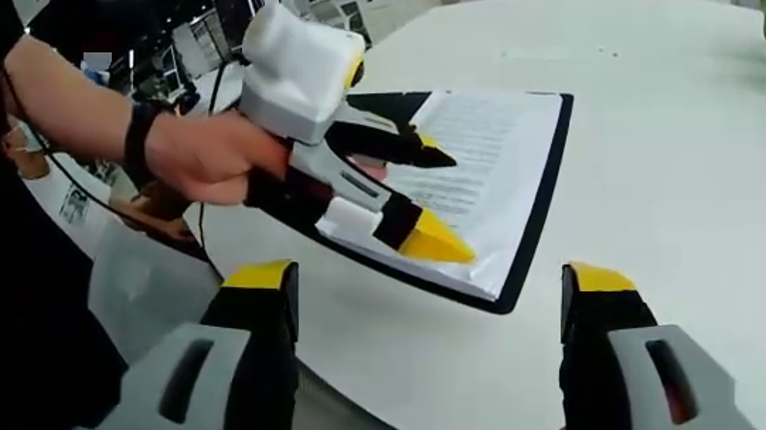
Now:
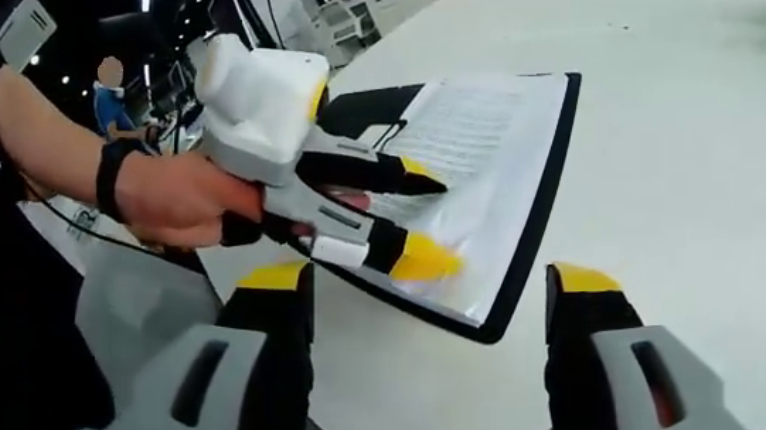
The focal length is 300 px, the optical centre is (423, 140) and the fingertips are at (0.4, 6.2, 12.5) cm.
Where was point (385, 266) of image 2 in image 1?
[396, 241]
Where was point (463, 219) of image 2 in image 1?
[472, 211]
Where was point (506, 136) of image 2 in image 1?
[507, 145]
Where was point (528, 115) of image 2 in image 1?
[527, 128]
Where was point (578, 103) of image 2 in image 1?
[570, 121]
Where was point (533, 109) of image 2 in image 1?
[530, 123]
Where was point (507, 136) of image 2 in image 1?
[508, 145]
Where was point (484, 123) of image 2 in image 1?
[487, 133]
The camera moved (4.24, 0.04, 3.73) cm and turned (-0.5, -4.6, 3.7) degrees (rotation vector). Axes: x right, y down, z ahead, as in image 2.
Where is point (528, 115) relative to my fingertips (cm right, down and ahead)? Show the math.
In image 1: (527, 128)
Lens distortion: small
Without the rotation = (527, 128) rotated by (0.5, 4.6, -3.7) degrees = (554, 117)
Shift in x = 554 - 528 = 26 px
Pixels from centre = 554 - 423 = 131 px
Depth = (focal length × move right - pixels from centre × move ahead) / shift = (300 × 4.24 - 131 × 3.73) / 26 = (1272 - 488.63) / 26 = 783.37 / 26 = 30.1 cm
Right of the camera ≈ 11.0 cm
Down from the camera ≈ -2.6 cm
From the fingertips = (right, down, depth) - fingertips = (11.0, -2.6, 30.1) - (0.4, 6.2, 12.5) = (10.6, -8.8, 17.6) cm
Would closing now pinch that exact spot? no
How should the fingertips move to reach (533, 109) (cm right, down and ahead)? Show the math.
In image 1: (530, 123)
Lens distortion: small
Without the rotation = (530, 123) rotated by (0.5, 4.6, -3.7) degrees = (557, 112)
Shift in x = 557 - 533 = 24 px
Pixels from centre = 557 - 423 = 134 px
Depth = (focal length × move right - pixels from centre × move ahead) / shift = (300 × 4.24 - 134 × 3.73) / 24 = (1272 - 499.82) / 24 = 772.18 / 24 = 32.2 cm
Right of the camera ≈ 12.3 cm
Down from the camera ≈ -3.4 cm
From the fingertips = (right, down, depth) - fingertips = (12.3, -3.4, 32.2) - (0.4, 6.2, 12.5) = (11.9, -9.6, 19.7) cm
Would closing now pinch that exact spot? no
